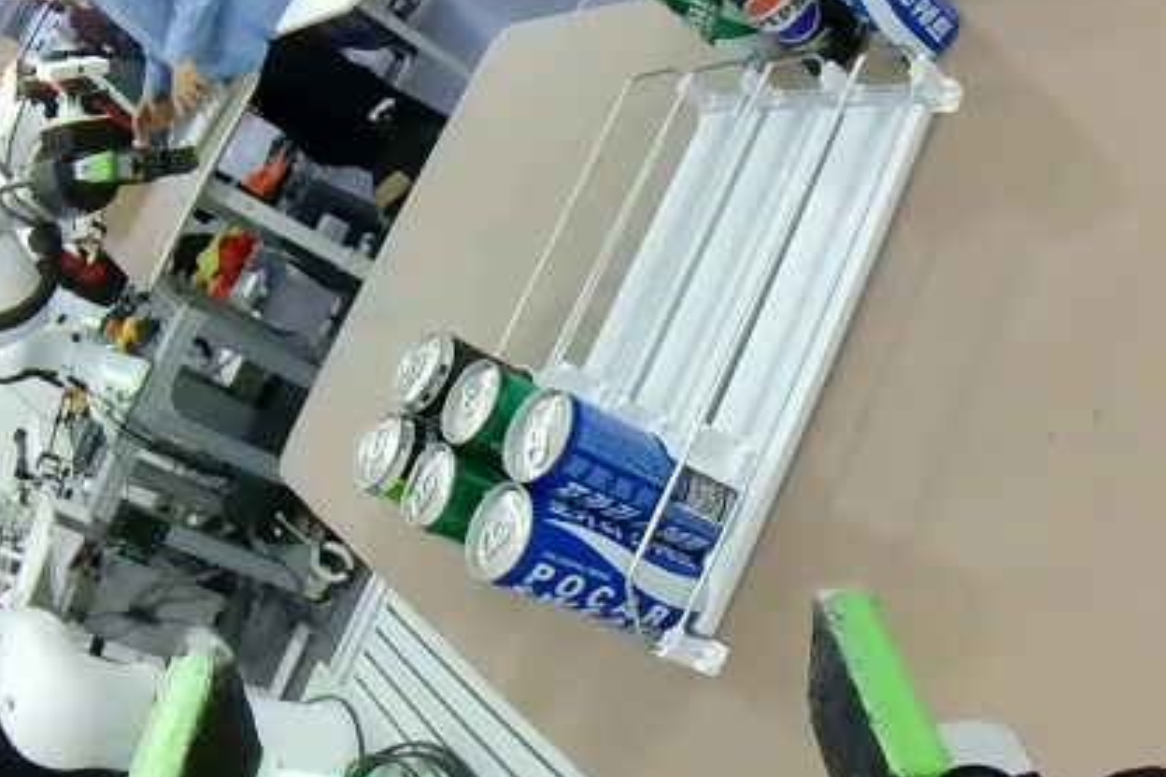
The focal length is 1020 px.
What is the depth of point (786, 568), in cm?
54.8
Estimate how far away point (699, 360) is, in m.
0.66
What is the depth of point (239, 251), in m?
3.89
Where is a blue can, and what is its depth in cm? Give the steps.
Position in the image: (573, 453)
Edge pixels: (598, 514), (640, 428)
Size in pixels = √((640 - 598)² + (514 - 428)²) = 96 px
Actual size ≈ 5.0 cm
Distance from the camera = focal length × actual size / size in pixels = 1020 × 5.0 / 96 = 53.1 cm
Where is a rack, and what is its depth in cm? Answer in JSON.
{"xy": [707, 349], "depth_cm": 66.0}
